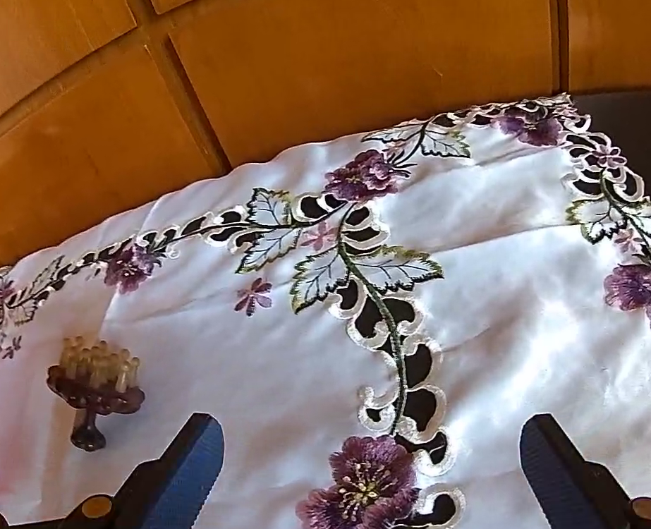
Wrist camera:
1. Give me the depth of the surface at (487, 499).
6.2 inches
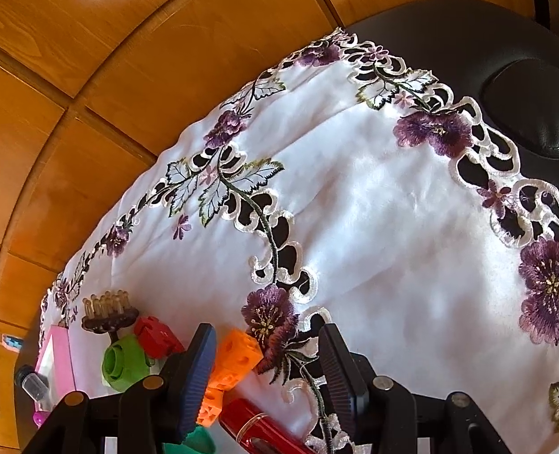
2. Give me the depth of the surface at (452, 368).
4.3 inches
